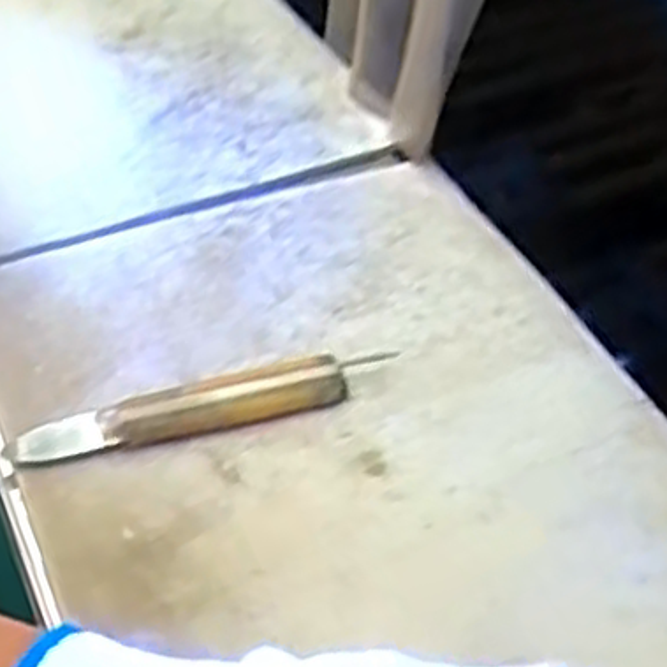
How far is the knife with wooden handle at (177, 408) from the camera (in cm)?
53.9
